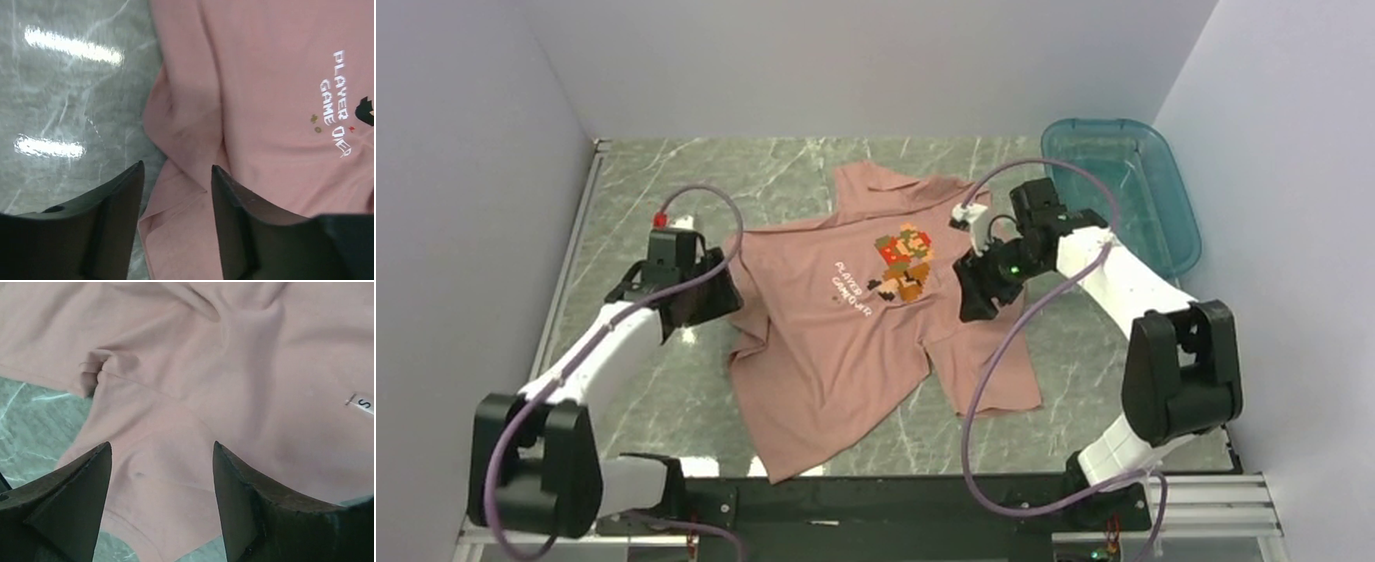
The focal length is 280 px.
gripper advance to level with the small white size tag located at (364,403) ... 1.8 inches
the small white size tag located at (364,403) horizontal offset from tool tip ... right by 5.5 inches
